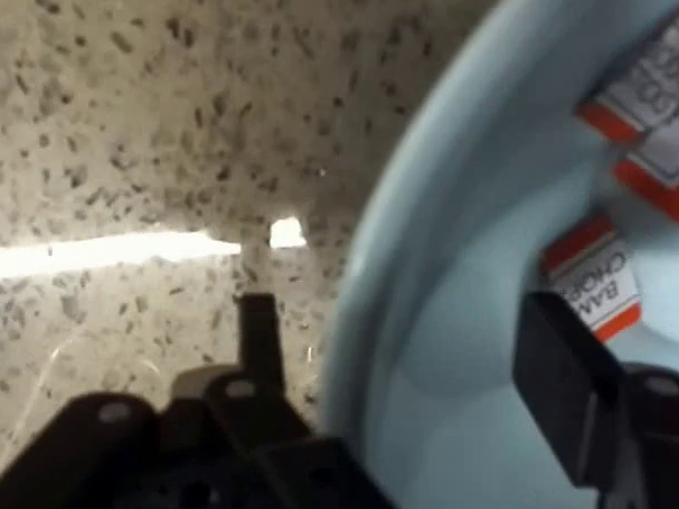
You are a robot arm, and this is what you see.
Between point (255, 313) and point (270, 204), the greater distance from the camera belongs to point (270, 204).
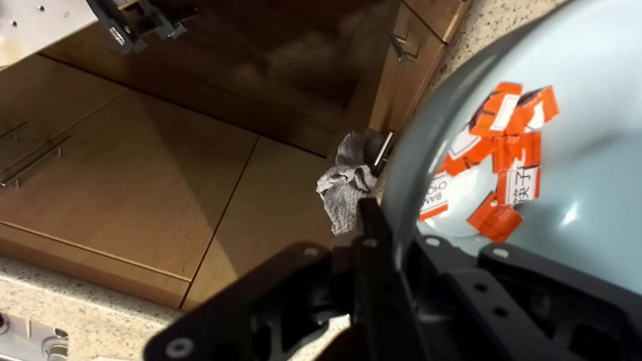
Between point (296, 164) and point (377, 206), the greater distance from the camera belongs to point (296, 164).
